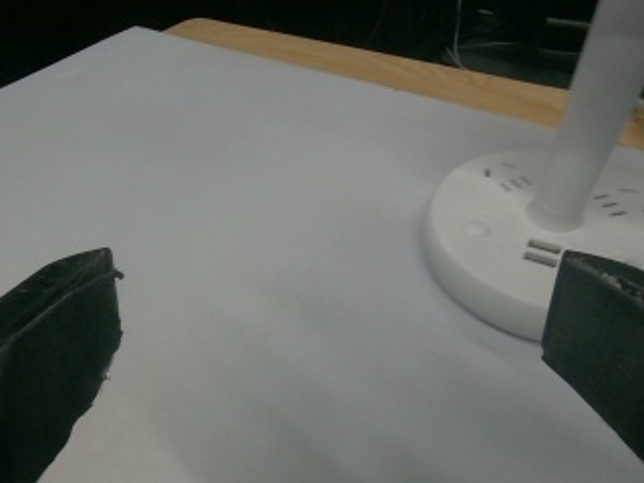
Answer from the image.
Input: How far off is the spot at pixel (x=614, y=335) from whoever took this picture? Roughly is fine.
Output: 8 cm.
Input: Order the spot at pixel (x=202, y=99) and the spot at pixel (x=129, y=242) by distance to the camera: which is closest?
Output: The spot at pixel (x=129, y=242).
Input: the depth at the spot at pixel (x=417, y=355)? Roughly is fine.
Output: 21 cm.
Input: Of the spot at pixel (x=405, y=335) and the spot at pixel (x=562, y=306), which is a longer way from the camera?
Output: The spot at pixel (x=405, y=335).
